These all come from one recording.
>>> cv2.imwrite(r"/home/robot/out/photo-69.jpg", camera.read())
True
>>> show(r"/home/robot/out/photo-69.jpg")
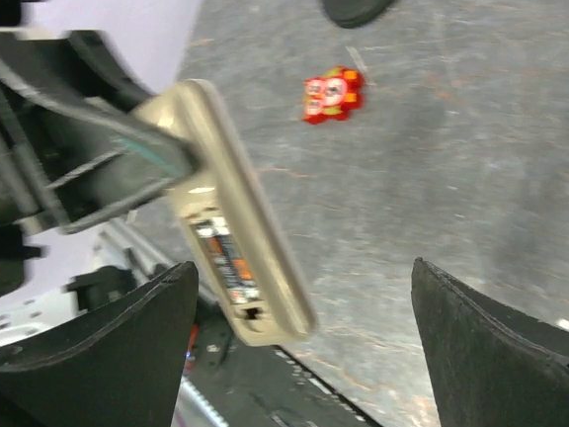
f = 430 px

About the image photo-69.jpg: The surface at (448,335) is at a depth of 0.107 meters.
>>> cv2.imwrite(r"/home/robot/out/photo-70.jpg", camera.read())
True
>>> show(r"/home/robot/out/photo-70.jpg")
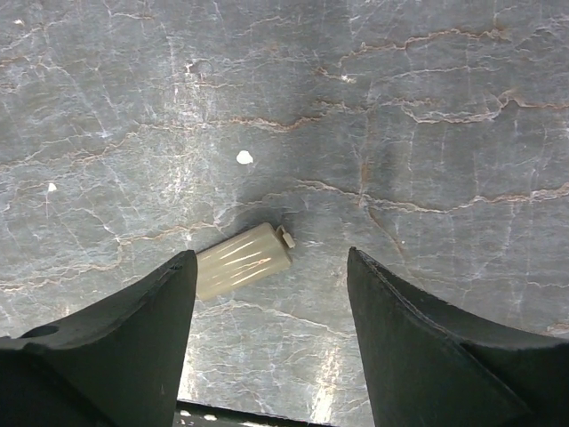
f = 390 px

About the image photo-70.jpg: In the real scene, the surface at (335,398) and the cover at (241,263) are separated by 0.099 meters, point to point.
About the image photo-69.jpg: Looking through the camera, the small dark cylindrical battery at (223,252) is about 0.203 meters away.
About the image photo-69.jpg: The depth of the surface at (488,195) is 0.343 meters.
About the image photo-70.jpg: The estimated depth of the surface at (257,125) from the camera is 0.168 meters.
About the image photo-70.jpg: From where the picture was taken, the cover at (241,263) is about 0.186 meters away.
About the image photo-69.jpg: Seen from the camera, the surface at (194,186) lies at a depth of 0.197 meters.
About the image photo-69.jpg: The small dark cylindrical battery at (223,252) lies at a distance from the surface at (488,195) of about 0.244 meters.
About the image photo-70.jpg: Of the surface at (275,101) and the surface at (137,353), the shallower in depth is the surface at (137,353).
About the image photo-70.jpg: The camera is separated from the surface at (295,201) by 0.178 meters.
